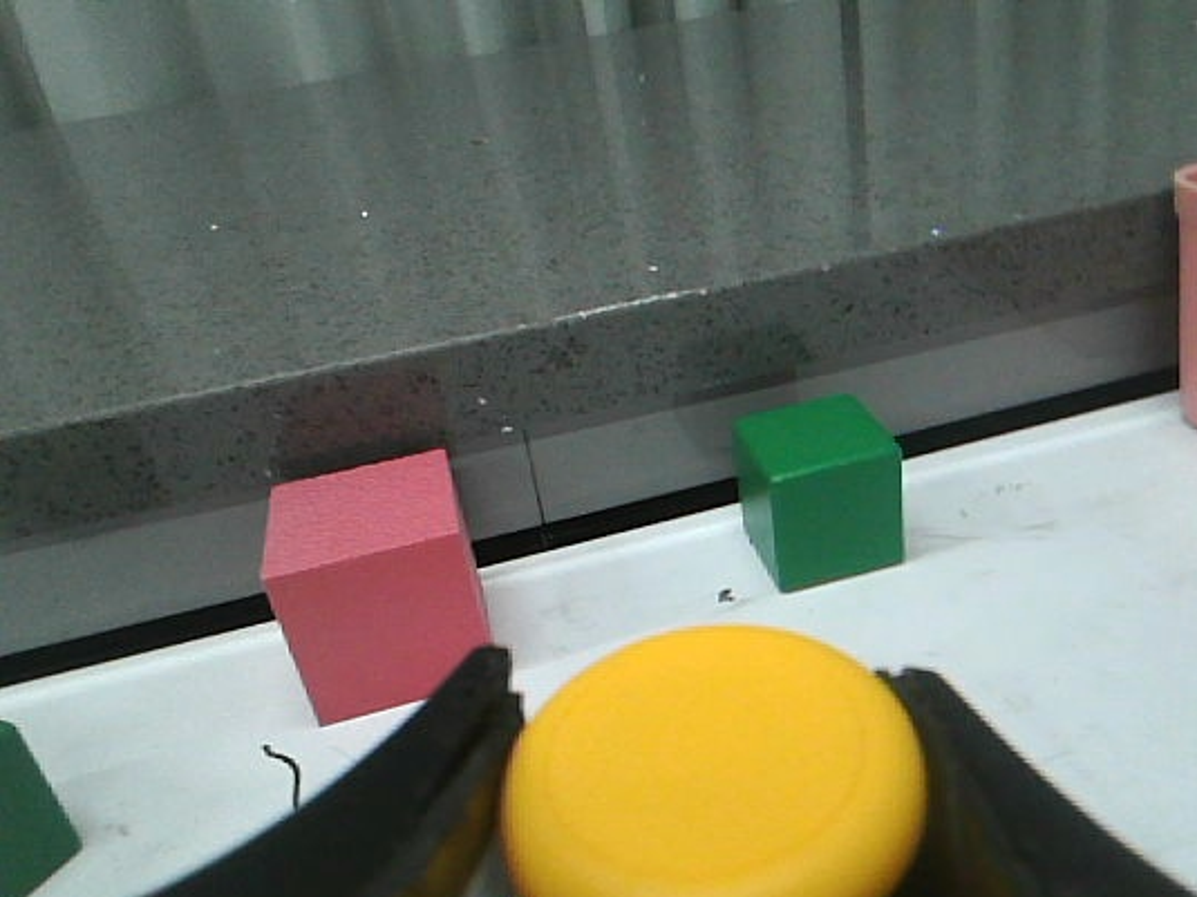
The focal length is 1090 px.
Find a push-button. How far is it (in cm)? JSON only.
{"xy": [714, 795], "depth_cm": 9.1}
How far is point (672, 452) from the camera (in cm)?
43.6
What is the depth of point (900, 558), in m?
0.40
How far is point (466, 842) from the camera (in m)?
0.09
